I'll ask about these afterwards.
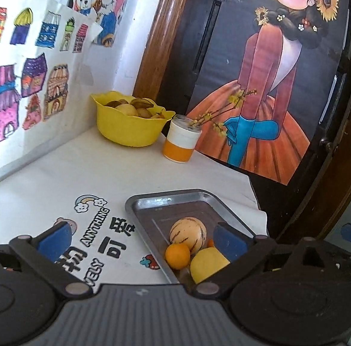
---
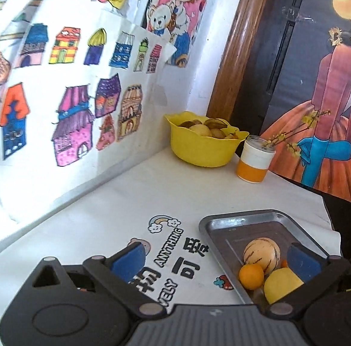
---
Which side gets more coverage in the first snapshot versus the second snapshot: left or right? right
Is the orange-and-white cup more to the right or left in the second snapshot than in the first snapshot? right
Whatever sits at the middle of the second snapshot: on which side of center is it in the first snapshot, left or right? left
